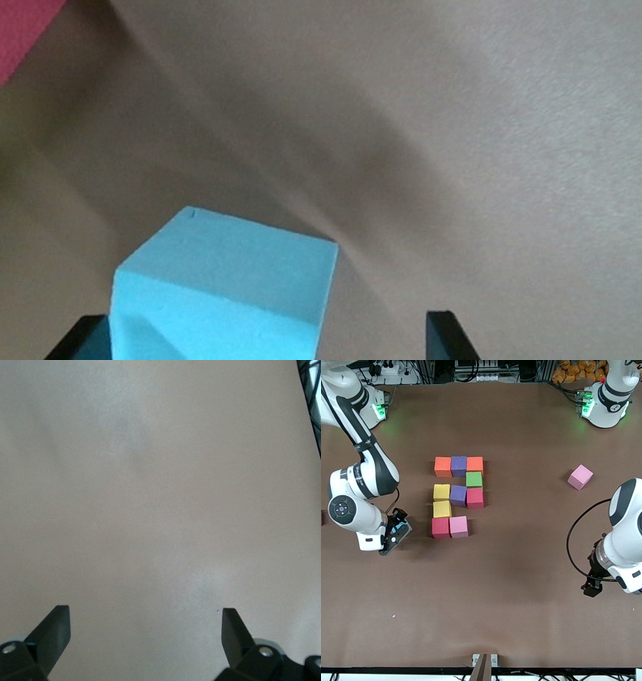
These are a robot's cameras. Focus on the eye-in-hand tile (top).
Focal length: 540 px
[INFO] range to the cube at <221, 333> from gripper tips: 0.9 inches
